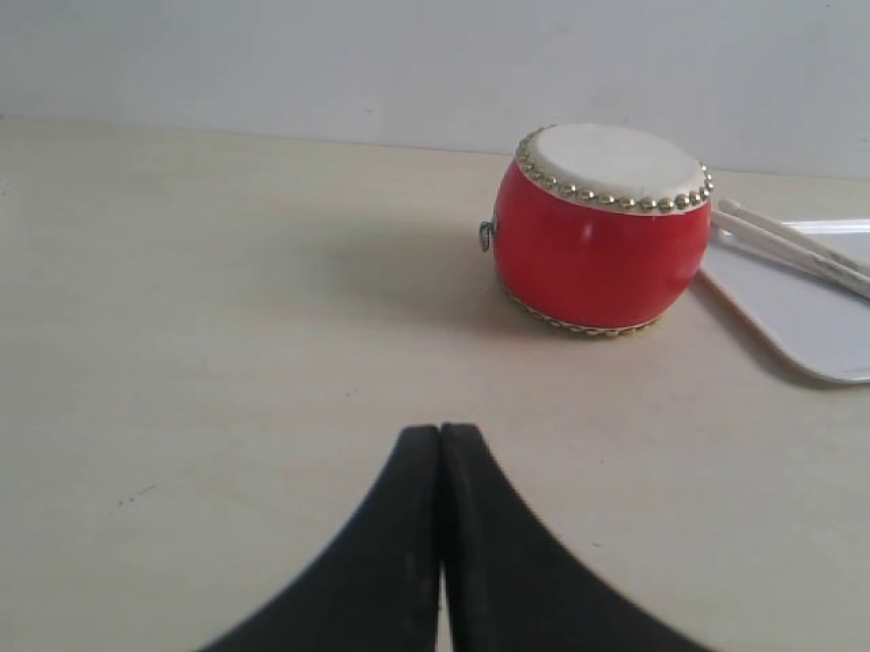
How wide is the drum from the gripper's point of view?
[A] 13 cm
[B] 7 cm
A
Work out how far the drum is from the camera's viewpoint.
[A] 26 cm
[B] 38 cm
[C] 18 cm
B
